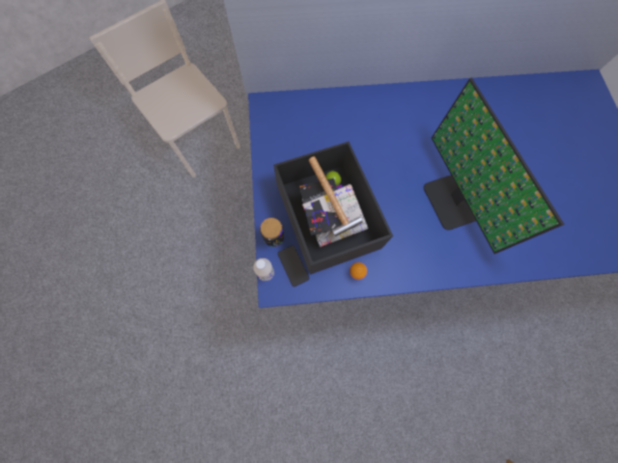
How far does the hammer @ (334, 202) sit from the monitor @ (487, 177)? Measure in inches.
Straight-line distance, the monitor @ (487, 177) to the hammer @ (334, 202): 20.3 inches.
How far does the bottle @ (264, 269) sit from the jar @ (272, 231)? Measure in inches.
Straight-line distance, the jar @ (272, 231) to the bottle @ (264, 269): 5.5 inches.
How far does pixel (437, 190) sit from pixel (309, 249)? Measure in inches.
Straight-line distance, pixel (309, 249) to pixel (437, 190): 23.2 inches.
How far does pixel (319, 271) sit from pixel (360, 253)? Measure in inches.
Straight-line distance, pixel (360, 253) to pixel (319, 271): 6.9 inches.
How far does pixel (128, 181) sit from pixel (351, 367)? Measure in inches.
Straight-line distance, pixel (351, 367) to pixel (128, 181): 76.4 inches.
